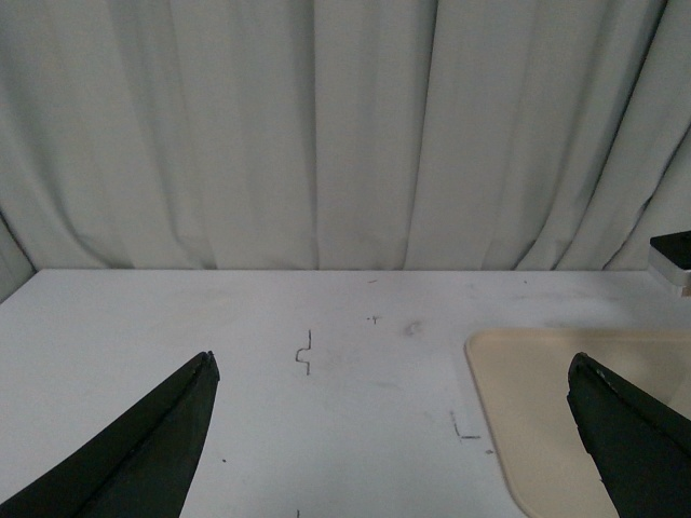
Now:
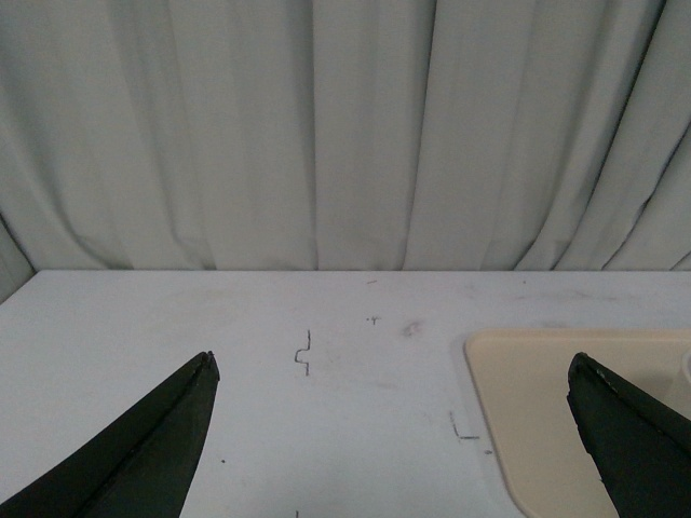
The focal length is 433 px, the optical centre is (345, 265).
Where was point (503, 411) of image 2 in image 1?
[504, 411]
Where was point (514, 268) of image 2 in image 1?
[515, 267]
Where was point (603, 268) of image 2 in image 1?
[603, 268]
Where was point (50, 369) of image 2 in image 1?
[50, 368]
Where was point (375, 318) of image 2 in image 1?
[376, 318]
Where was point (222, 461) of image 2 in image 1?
[223, 460]
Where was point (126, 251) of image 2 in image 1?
[127, 251]
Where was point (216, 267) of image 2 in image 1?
[217, 266]
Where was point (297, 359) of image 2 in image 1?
[298, 359]
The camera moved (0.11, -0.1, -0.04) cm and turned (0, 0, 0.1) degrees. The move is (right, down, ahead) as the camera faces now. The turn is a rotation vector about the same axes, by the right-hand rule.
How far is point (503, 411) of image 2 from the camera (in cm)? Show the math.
In image 1: (504, 411)
Lens distortion: small
With the camera's turn undone = (504, 411) rotated by (0, 0, -0.1) degrees = (504, 411)
Disparity in x = 504 − 503 = 1 px, too small to triangulate
Estimated depth ≈ 40.2 cm
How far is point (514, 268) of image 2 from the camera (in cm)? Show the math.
In image 1: (515, 267)
Lens distortion: small
With the camera's turn undone = (515, 267) rotated by (0, 0, -0.1) degrees = (515, 267)
Disparity in x = 515 − 514 = 1 px, too small to triangulate
Estimated depth ≈ 62.5 cm
